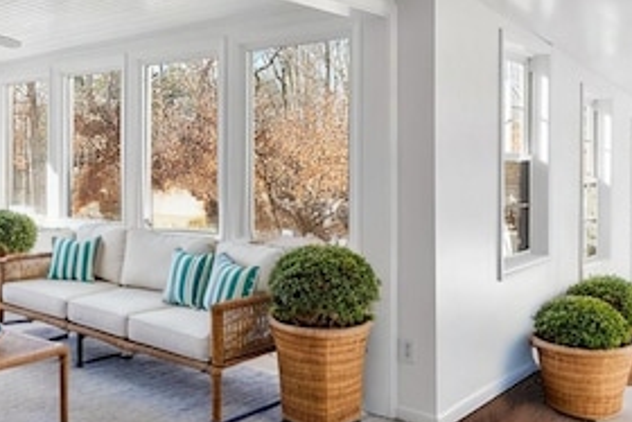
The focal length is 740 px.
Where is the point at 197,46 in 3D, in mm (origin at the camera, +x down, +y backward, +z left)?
(-1213, -5303, 880)

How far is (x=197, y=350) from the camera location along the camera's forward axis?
391 cm

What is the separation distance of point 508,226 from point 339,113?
4.65ft

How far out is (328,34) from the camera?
4639 mm

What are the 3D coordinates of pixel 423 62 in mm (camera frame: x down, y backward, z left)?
(-786, -3995, -540)

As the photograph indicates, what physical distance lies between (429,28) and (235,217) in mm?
1928

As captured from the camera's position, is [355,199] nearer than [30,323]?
Yes

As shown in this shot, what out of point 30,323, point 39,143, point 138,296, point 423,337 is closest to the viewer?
point 423,337

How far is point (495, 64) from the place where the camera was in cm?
460

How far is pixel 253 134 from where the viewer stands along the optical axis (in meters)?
5.11

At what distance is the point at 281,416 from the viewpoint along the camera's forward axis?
4.02 meters

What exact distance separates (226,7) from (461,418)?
2.83m

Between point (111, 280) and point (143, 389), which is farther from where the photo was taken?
point (111, 280)

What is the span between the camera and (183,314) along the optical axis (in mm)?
4293

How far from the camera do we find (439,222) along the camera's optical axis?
3993mm

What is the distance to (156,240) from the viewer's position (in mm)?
5219

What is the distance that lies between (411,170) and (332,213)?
3.00 ft

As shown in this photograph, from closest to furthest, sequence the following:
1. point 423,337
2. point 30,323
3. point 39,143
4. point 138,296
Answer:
point 423,337
point 138,296
point 30,323
point 39,143

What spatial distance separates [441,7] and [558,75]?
184cm

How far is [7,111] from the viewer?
701cm

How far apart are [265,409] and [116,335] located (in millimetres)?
1005

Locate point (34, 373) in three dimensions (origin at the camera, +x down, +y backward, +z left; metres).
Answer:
(1.06, -4.57, 1.82)
